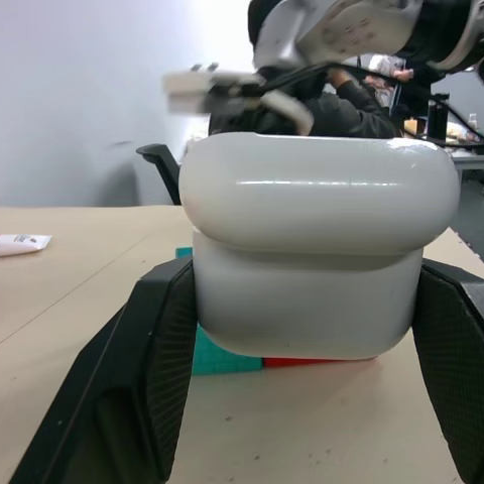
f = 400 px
### How wide should I open the fingers to get around the smooth white case at (313, 231)? A rough figure will do. Say it as you would aloud.
Forty-nine millimetres.

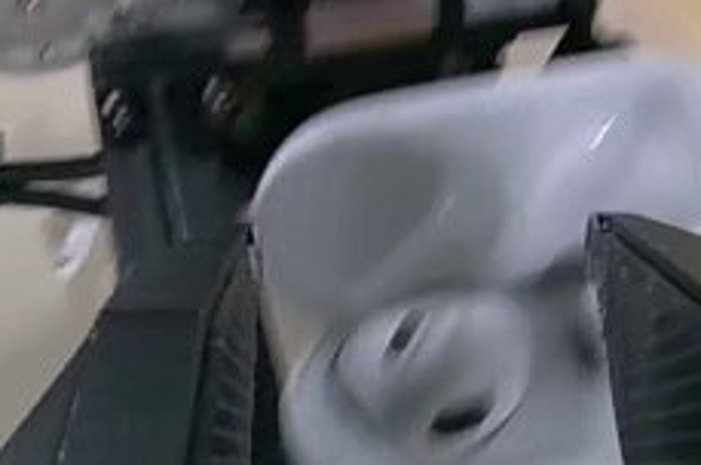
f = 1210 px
### How wide should I open the fingers to get around the earbud at (433, 368)? A rough figure will do. Say it as you would aloud.
Twenty-one millimetres.

